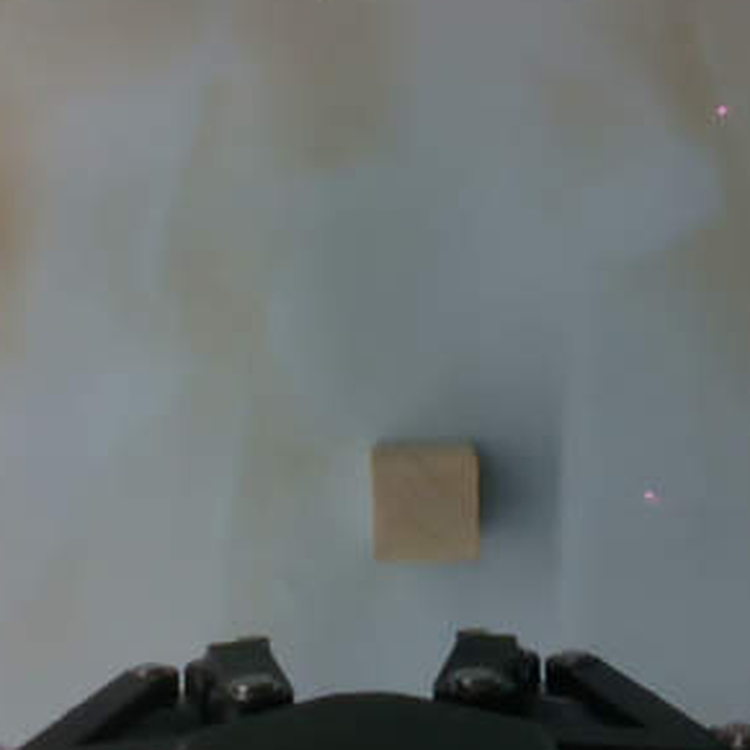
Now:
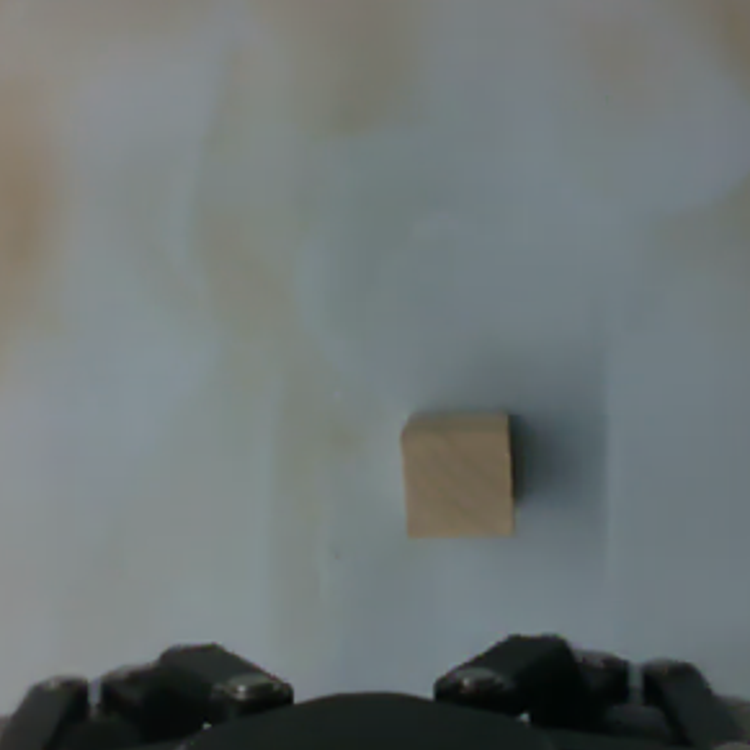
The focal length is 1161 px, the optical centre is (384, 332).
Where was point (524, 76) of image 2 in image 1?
[493, 120]
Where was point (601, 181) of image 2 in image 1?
[563, 222]
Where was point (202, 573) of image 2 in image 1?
[153, 603]
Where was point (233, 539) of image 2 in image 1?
[188, 568]
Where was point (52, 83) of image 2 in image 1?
[28, 103]
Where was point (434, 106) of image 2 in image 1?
[407, 144]
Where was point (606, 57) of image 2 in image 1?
[570, 107]
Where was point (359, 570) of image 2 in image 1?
[316, 600]
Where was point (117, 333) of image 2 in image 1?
[79, 354]
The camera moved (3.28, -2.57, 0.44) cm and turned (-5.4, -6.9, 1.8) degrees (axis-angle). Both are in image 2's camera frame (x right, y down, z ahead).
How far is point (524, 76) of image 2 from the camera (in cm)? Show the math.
Same point in image 1: (493, 120)
Lens distortion: small
Corrected for the turn = (493, 120) rotated by (5.4, 6.9, -1.8) degrees = (632, -6)
Disparity in x = 632 − 524 = 108 px
Pixels from centre = 632 − 384 = 248 px
Depth = (focal length × move right − pixels from centre × move ahead) / disparity = (1161 × 3.28 − 248 × 0.44) / 108 = (3808.08 − 109.12) / 108 = 3698.96 / 108 = 34.2 cm
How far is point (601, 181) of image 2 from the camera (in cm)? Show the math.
Same point in image 1: (563, 222)
Lens distortion: small
Corrected for the turn = (563, 222) rotated by (5.4, 6.9, -1.8) degrees = (708, 98)
Disparity in x = 708 − 601 = 107 px
Pixels from centre = 708 − 384 = 324 px
Depth = (focal length × move right − pixels from centre × move ahead) / disparity = (1161 × 3.28 − 324 × 0.44) / 107 = (3808.08 − 142.56) / 107 = 3665.52 / 107 = 34.3 cm
